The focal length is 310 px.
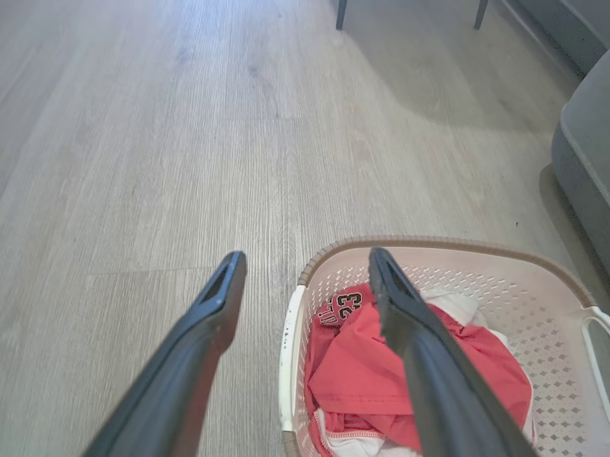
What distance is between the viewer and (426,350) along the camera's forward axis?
6.9 centimetres

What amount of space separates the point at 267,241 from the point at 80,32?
74.3 cm

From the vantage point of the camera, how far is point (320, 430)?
0.332 meters

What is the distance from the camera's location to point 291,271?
0.465 metres

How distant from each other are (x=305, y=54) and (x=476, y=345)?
685 mm

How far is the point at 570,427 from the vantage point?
0.918 feet

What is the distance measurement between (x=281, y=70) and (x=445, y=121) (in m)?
0.374

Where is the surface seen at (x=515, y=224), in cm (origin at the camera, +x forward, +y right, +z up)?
(51.0, 35.8, 0.7)

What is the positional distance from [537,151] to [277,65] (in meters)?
0.578

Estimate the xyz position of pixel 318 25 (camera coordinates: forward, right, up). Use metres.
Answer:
(0.775, 0.033, 0.527)

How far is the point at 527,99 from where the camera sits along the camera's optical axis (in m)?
0.655

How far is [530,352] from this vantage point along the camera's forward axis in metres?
0.339

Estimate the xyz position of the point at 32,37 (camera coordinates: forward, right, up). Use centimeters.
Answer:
(72.7, -66.6, 46.6)

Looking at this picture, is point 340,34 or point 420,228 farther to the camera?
point 340,34

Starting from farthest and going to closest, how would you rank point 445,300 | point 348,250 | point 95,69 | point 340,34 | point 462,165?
point 340,34
point 95,69
point 462,165
point 445,300
point 348,250

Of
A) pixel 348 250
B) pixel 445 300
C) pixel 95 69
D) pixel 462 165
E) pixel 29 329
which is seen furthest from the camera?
pixel 95 69

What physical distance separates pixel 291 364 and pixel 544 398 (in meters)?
0.272

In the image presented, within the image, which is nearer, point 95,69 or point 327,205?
point 327,205

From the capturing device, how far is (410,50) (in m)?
0.730

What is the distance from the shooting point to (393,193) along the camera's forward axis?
1.756 ft

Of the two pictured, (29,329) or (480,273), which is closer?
(480,273)

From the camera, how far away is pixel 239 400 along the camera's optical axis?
14.90 inches

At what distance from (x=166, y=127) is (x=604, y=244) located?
2.440 ft
